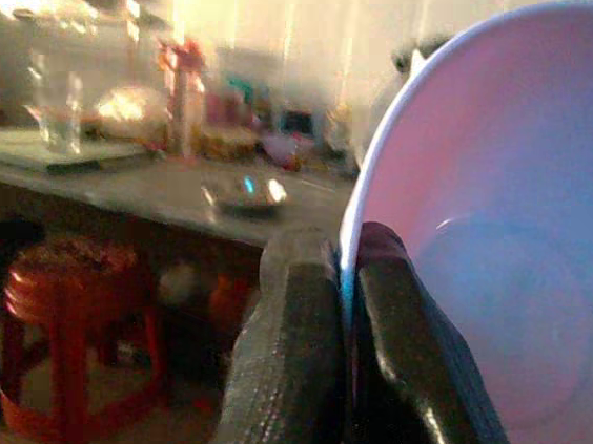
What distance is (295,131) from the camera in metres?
1.184

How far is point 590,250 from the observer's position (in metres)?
0.138

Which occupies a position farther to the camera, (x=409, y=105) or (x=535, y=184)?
(x=535, y=184)

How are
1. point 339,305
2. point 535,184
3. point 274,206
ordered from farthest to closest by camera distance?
point 274,206, point 535,184, point 339,305

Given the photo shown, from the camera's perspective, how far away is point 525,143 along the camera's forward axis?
128 millimetres

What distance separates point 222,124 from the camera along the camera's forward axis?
1.051 metres

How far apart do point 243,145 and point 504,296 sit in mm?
924

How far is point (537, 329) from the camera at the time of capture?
0.136 m

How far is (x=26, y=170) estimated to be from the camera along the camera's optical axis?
79.6 centimetres

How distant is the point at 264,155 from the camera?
105.2cm

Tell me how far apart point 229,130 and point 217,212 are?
44.7 centimetres

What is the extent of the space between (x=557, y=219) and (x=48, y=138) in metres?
0.934

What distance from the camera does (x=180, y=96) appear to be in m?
0.911

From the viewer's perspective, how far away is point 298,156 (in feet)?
3.295

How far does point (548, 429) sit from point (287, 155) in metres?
0.909

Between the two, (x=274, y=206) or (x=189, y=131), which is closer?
(x=274, y=206)

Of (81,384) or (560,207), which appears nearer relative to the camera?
(560,207)

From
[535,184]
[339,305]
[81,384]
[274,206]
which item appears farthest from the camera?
[81,384]

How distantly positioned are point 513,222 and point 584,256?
0.027 metres

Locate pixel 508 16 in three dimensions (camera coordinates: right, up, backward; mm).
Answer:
(42, 41, -83)

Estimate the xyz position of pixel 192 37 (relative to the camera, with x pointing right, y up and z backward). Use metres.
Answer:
(-0.301, 0.538, -1.239)

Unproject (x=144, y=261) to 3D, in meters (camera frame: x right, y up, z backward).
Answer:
(-0.358, -0.094, -1.011)

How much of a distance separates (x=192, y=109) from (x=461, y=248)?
0.876m
